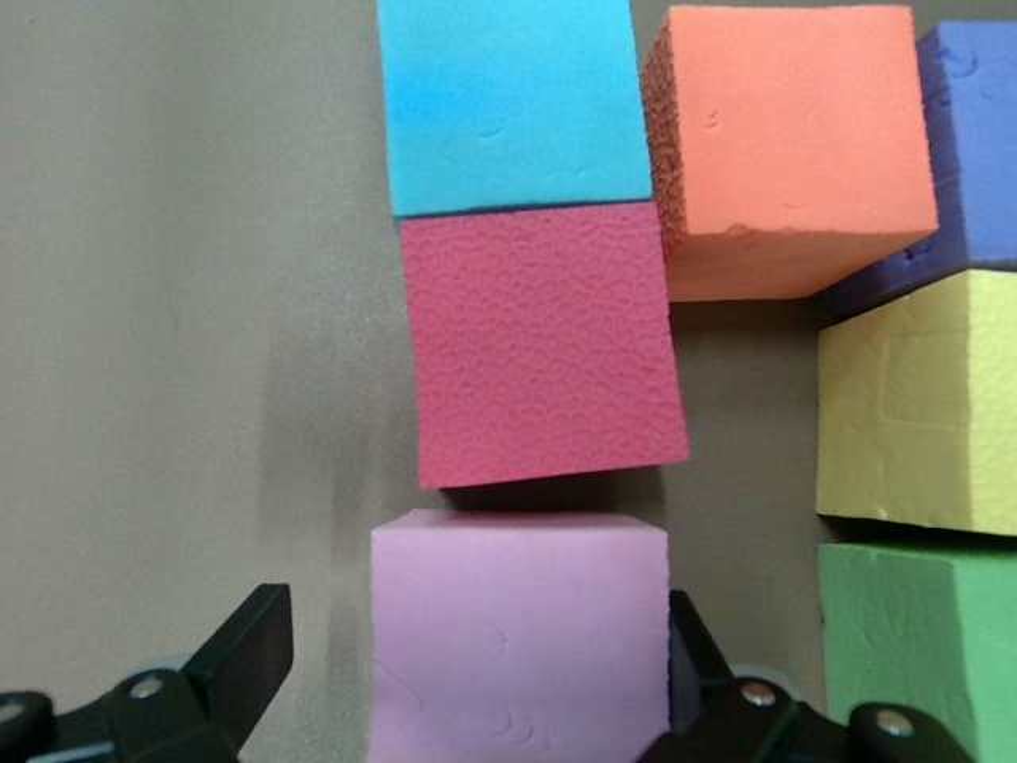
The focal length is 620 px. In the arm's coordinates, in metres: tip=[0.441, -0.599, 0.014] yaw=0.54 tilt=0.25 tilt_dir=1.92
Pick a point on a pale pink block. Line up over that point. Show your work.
Pale pink block: at (518, 638)
Where the gripper would land: (474, 621)
Offset right in the picture ~ 0.011 m
Offset up in the picture ~ 0.004 m
Picture right, in the arm's axes = (cos(yaw), sin(yaw)) = (cos(0.54), sin(0.54)) = (0.858, 0.514)
Picture up, in the arm's axes = (-sin(yaw), cos(yaw)) = (-0.514, 0.858)
Move = offset right * picture right + offset up * picture up = 0.011 * (0.858, 0.514) + 0.004 * (-0.514, 0.858) = (0.007, 0.009) m
Goal = tip + move = (0.441, -0.599) + (0.007, 0.009) = (0.448, -0.590) m
Length of the move = sqrt(0.007**2 + 0.009**2) = 0.011 m
Lined up before moving (within 0.02 m)? 0.011 < 0.02, so yes
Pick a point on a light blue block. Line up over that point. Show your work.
Light blue block: at (509, 105)
Where the gripper would land: (474, 621)
Offset right in the picture ~ 0.011 m
Offset up in the picture ~ 0.123 m
Picture right, in the arm's axes = (cos(yaw), sin(yaw)) = (cos(0.54), sin(0.54)) = (0.858, 0.514)
Picture up, in the arm's axes = (-sin(yaw), cos(yaw)) = (-0.514, 0.858)
Move = offset right * picture right + offset up * picture up = 0.011 * (0.858, 0.514) + 0.123 * (-0.514, 0.858) = (-0.054, 0.111) m
Goal = tip + move = (0.441, -0.599) + (-0.054, 0.111) = (0.387, -0.488) m
Length of the move = sqrt((-0.054)**2 + 0.111**2) = 0.123 m
Lined up before moving (within 0.02 m)? 0.123 >= 0.02, so no
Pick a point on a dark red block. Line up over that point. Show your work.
Dark red block: at (541, 340)
Where the gripper would land: (474, 621)
Offset right in the picture ~ 0.017 m
Offset up in the picture ~ 0.067 m
Picture right, in the arm's axes = (cos(yaw), sin(yaw)) = (cos(0.54), sin(0.54)) = (0.858, 0.514)
Picture up, in the arm's axes = (-sin(yaw), cos(yaw)) = (-0.514, 0.858)
Move = offset right * picture right + offset up * picture up = 0.017 * (0.858, 0.514) + 0.067 * (-0.514, 0.858) = (-0.020, 0.066) m
Goal = tip + move = (0.441, -0.599) + (-0.020, 0.066) = (0.421, -0.533) m
Length of the move = sqrt((-0.020)**2 + 0.066**2) = 0.069 m
Lined up before moving (within 0.02 m)? 0.069 >= 0.02, so no
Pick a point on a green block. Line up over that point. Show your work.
Green block: at (922, 650)
Where the gripper would land: (474, 621)
Offset right in the picture ~ 0.109 m
Offset up in the picture ~ -0.006 m
Picture right, in the arm's axes = (cos(yaw), sin(yaw)) = (cos(0.54), sin(0.54)) = (0.858, 0.514)
Picture up, in the arm's axes = (-sin(yaw), cos(yaw)) = (-0.514, 0.858)
Move = offset right * picture right + offset up * picture up = 0.109 * (0.858, 0.514) + (-0.006) * (-0.514, 0.858) = (0.097, 0.051) m
Goal = tip + move = (0.441, -0.599) + (0.097, 0.051) = (0.538, -0.548) m
Length of the move = sqrt(0.097**2 + 0.051**2) = 0.110 m
Lined up before moving (within 0.02 m)? 0.110 >= 0.02, so no
